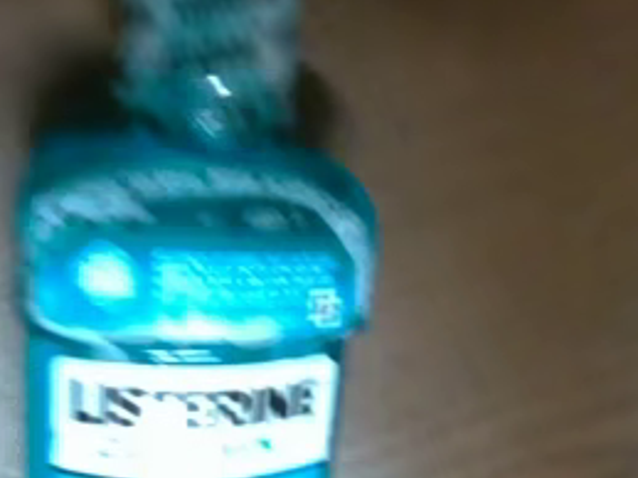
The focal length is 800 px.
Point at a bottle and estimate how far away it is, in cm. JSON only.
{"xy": [193, 227], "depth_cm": 14.6}
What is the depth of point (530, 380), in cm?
21.9
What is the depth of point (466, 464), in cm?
22.4
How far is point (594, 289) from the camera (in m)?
0.213
